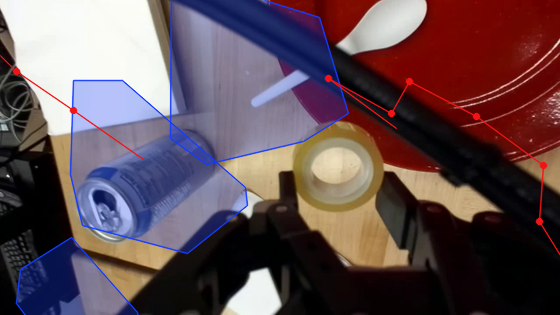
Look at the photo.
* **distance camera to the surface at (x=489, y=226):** 4.5 inches.
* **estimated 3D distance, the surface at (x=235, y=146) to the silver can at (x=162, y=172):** 3.4 inches.
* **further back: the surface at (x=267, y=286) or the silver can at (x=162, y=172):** The surface at (x=267, y=286).
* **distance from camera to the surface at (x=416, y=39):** 9.6 inches.
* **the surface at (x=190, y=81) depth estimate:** 12.8 inches.
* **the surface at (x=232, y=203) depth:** 14.2 inches.
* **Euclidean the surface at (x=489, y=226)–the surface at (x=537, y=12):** 7.6 inches.
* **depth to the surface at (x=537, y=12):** 8.7 inches.
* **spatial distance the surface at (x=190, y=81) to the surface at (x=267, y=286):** 9.8 inches.
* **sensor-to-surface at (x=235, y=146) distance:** 13.2 inches.
